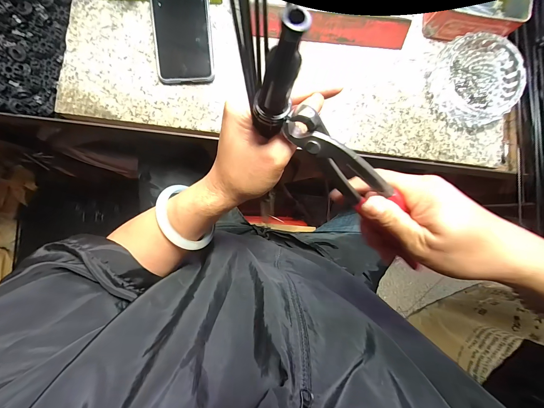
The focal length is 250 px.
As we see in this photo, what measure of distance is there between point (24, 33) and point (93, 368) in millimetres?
438

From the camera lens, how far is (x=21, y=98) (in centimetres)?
32.5

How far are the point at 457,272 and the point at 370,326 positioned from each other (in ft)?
0.407

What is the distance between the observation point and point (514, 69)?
0.348 meters

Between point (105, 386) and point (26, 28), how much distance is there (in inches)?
17.90

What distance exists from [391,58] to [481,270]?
326 millimetres

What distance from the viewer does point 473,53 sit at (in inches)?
14.15

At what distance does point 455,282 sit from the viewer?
47.76 inches

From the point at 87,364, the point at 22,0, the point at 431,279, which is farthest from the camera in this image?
the point at 431,279

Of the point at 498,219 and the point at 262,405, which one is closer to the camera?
the point at 262,405

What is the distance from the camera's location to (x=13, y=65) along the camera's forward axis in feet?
1.071

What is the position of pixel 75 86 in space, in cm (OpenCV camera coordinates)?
(-26.5, -15.8, 33.2)

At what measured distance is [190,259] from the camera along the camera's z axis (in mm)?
342

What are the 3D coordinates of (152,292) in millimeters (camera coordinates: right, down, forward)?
(-114, 84, 235)

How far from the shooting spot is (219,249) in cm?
30.4

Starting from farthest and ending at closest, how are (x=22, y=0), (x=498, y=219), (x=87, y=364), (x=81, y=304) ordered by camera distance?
1. (x=22, y=0)
2. (x=81, y=304)
3. (x=498, y=219)
4. (x=87, y=364)

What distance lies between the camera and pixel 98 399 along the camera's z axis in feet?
0.447

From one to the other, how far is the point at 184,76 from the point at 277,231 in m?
0.307

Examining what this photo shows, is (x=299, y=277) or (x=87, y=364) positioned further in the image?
(x=299, y=277)

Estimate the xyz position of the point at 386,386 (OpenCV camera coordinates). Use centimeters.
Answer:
(9.5, 15.2, 20.5)

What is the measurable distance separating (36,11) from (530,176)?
73.5cm

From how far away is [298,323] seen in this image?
0.745 ft
